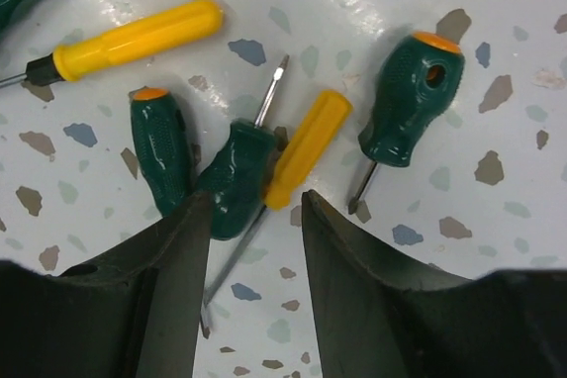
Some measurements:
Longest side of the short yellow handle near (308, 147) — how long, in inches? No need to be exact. 3 inches or so.
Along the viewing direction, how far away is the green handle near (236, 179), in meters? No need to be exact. I'd say 0.19 meters.
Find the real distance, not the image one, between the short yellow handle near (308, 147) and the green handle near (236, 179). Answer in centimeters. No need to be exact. Approximately 4 centimeters.
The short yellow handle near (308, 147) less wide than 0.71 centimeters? No
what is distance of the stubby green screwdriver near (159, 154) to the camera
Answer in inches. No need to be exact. I'd estimate 7 inches.
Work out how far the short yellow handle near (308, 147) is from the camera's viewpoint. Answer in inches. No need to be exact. It's about 7 inches away.
